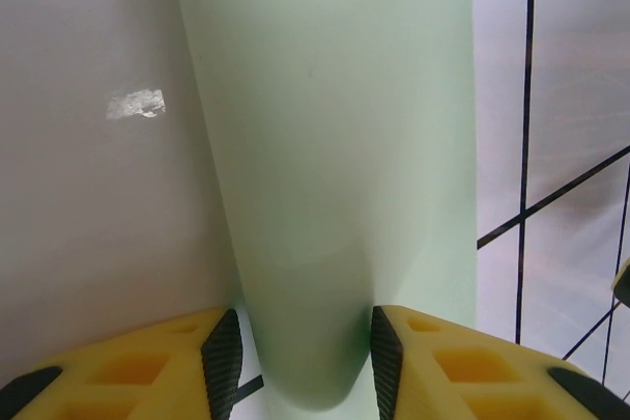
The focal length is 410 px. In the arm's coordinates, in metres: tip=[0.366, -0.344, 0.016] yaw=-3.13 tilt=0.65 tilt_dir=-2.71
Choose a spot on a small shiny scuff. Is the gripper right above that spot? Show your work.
Small shiny scuff: at (135, 105)
Spot straight below the gripper: (302, 322)
Offset right in the image ≈ -0.031 m
Offset up in the image ≈ 0.049 m
Image right, in the arm's axes = (cos(yaw), sin(yaw)) = (cos(-3.13), sin(-3.13)) = (-1.000, -0.012)
Image up, in the arm's axes = (-sin(yaw), cos(yaw)) = (0.012, -1.000)
Move = offset right · image right + offset up · image up = -0.031 · (-1.000, -0.012) + 0.049 · (0.012, -1.000) = (0.032, -0.049) m
Target = tip + move = (0.366, -0.344) + (0.032, -0.049) = (0.398, -0.393) m
Length of the move = √(0.032² + (-0.049)²) = 0.059 m
Lined up (within 0.02 m)? 0.059 ≥ 0.02, so no
